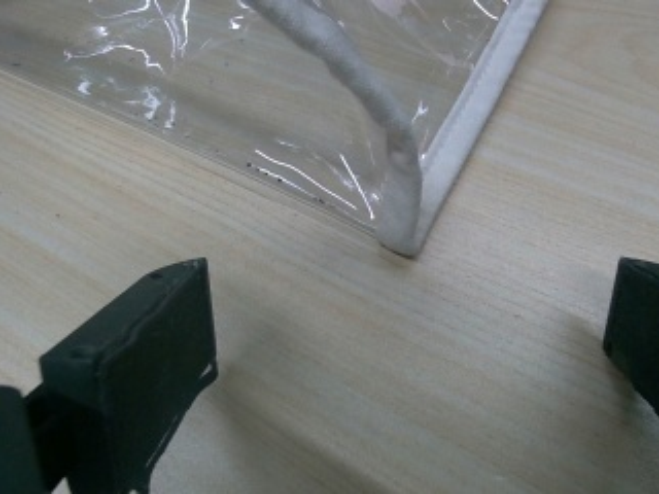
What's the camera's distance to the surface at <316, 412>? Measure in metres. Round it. 0.10 m
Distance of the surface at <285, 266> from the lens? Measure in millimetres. 116 mm
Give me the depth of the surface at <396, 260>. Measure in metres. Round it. 0.11 m
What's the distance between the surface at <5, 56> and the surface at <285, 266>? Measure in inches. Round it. 6 in
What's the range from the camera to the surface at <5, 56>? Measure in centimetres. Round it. 18 cm
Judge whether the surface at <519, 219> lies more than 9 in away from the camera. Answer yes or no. No
